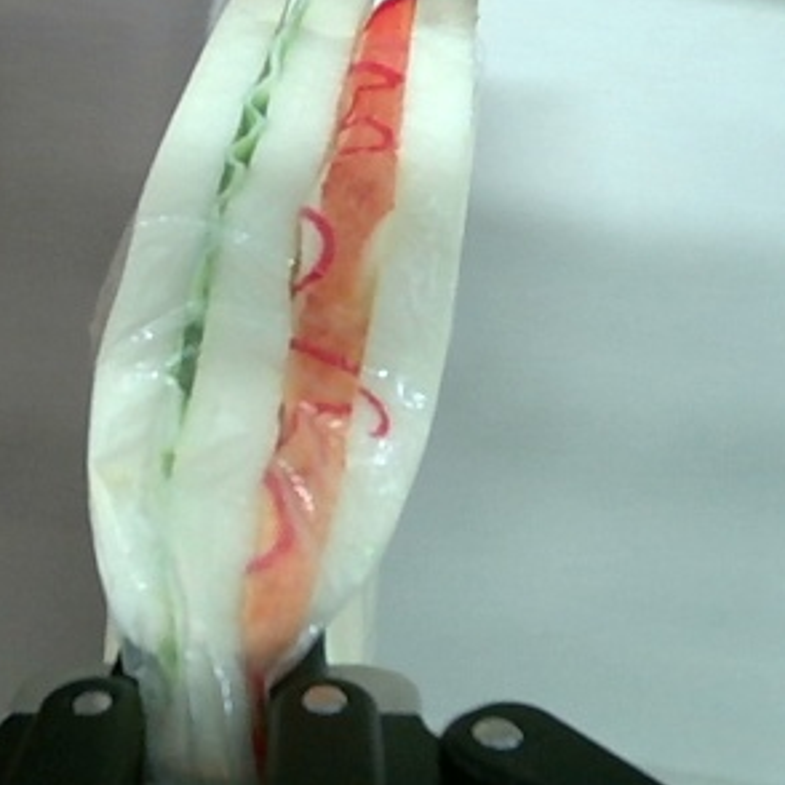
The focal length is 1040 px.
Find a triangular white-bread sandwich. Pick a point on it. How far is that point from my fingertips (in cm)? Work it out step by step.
Where the fingertips would meet: pixel (240, 620), depth ≈ 16.3 cm
Triangular white-bread sandwich: pixel (276, 329), depth ≈ 13.5 cm
Ahead = object depth - fingertip depth = 13.5 - 16.3 = -2.8 cm
Right of the fingertips ≈ 0.7 cm
Down from the fingertips ≈ -4.7 cm
Total distance = √(ahead² + right² + down²) = √((-2.8)² + 0.7² + (-4.7)²) = 5.5 cm
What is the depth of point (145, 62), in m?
0.29
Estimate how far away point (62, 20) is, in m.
0.29
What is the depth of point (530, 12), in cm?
27.9
